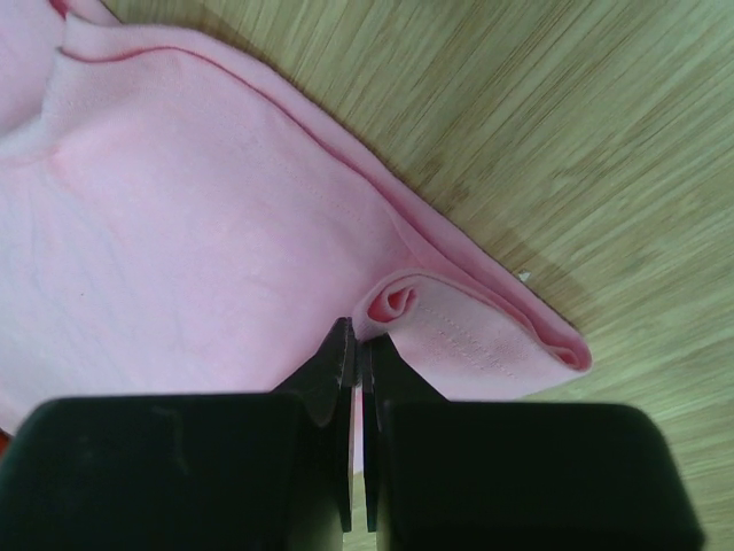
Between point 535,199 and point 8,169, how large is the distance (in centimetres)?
25.1

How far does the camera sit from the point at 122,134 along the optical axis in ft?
0.59

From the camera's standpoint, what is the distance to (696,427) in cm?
15.6

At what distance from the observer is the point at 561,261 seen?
140 mm

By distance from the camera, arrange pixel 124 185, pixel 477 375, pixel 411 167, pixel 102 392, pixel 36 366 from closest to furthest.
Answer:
pixel 411 167 → pixel 477 375 → pixel 124 185 → pixel 102 392 → pixel 36 366

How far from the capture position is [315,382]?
89 millimetres

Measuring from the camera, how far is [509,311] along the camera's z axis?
0.15 metres

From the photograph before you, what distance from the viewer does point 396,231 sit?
6.09 inches

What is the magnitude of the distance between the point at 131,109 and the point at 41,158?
74 millimetres

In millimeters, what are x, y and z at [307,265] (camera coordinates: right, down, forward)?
(-25, -4, 184)

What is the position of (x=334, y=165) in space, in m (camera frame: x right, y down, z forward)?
(-0.012, -0.037, 0.151)

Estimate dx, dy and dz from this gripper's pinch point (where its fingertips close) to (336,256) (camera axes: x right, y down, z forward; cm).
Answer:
(-1.0, -2.5, 2.5)

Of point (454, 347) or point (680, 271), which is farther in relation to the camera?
point (454, 347)

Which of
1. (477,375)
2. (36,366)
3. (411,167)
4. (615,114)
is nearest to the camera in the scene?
(615,114)

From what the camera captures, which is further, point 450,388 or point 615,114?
point 450,388

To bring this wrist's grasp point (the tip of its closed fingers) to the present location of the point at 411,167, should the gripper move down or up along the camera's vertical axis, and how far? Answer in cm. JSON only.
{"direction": "up", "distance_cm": 5.2}

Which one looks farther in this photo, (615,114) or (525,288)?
(525,288)

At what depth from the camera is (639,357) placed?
149 mm

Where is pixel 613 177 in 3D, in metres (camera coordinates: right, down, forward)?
(0.066, -0.026, 0.121)

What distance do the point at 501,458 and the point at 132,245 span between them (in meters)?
0.23

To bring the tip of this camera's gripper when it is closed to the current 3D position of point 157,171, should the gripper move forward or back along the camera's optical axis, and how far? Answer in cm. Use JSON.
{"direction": "forward", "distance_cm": 3.6}

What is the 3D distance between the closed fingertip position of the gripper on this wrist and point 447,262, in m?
0.04

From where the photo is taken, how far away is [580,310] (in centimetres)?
14.7

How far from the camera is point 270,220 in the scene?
0.18 m

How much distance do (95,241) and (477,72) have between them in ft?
0.70

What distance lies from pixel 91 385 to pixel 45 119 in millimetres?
252

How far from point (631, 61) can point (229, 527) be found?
0.404 feet
